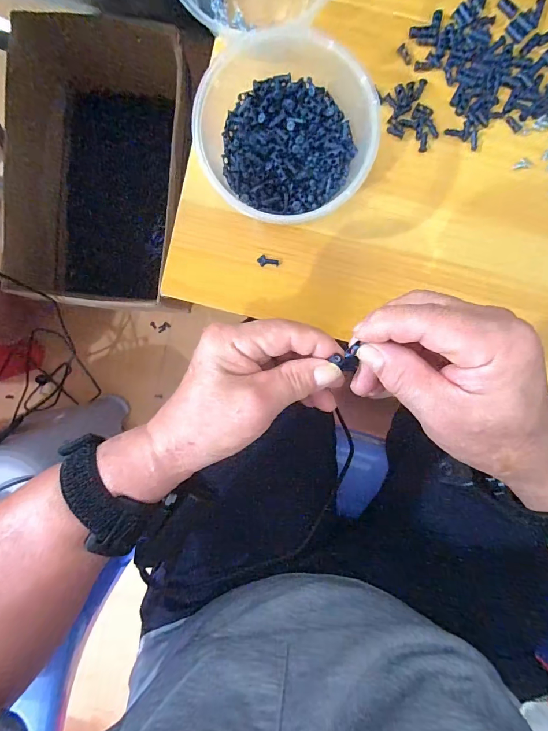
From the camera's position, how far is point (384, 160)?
1.074 feet

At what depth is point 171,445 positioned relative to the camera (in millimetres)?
210

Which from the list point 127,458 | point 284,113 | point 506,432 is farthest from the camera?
point 284,113

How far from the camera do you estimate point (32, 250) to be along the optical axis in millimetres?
693

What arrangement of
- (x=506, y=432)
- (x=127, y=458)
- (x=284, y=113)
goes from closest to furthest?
(x=506, y=432)
(x=127, y=458)
(x=284, y=113)

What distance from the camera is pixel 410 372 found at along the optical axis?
0.194m

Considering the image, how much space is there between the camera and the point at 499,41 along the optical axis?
31.5 centimetres

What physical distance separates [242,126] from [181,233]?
0.106m

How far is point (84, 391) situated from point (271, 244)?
28.61 inches

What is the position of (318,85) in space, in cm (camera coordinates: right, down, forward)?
(3.8, -23.7, 30.5)

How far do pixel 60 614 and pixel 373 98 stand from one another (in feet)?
1.359

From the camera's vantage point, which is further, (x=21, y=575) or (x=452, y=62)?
(x=452, y=62)

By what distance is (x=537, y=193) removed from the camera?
330 millimetres

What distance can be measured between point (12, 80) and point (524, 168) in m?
0.762

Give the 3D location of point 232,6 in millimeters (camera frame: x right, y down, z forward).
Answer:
(-36, -316, 316)

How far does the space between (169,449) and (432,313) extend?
0.162 m

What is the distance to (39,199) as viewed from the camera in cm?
68.2

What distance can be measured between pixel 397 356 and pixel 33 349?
0.879m

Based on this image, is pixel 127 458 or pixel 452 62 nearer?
pixel 127 458

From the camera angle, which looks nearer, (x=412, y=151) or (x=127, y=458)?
(x=127, y=458)

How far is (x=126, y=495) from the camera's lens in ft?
0.689

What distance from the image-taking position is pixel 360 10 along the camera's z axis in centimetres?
30.9

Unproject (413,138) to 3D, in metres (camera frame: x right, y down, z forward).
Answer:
(0.127, -0.207, 0.327)
